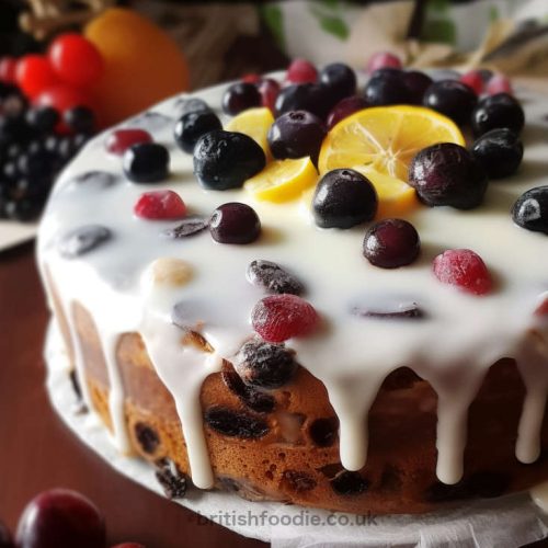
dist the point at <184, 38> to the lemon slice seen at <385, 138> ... 13.5 inches
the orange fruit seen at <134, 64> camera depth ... 26.6 inches
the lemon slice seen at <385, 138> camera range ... 19.1 inches
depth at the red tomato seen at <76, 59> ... 25.7 inches
